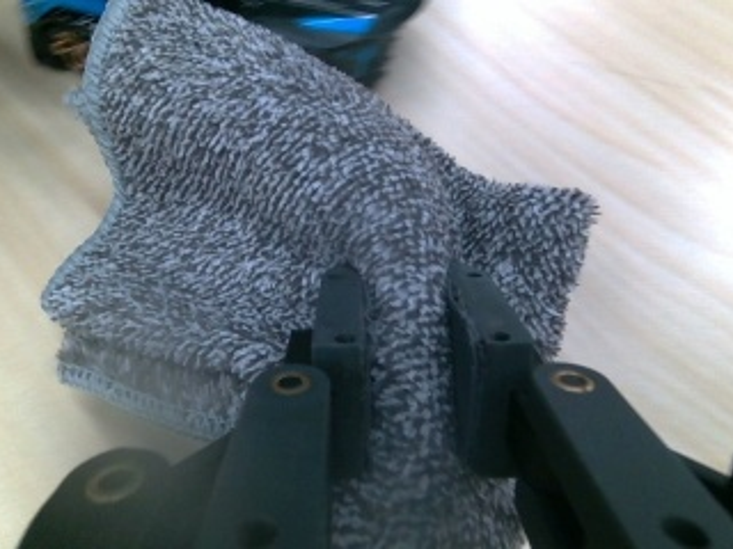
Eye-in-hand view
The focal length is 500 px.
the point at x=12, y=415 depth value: 136 millimeters.
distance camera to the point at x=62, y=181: 167 millimeters.
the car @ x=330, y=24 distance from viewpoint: 160 millimeters.
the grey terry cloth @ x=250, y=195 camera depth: 97 millimeters.
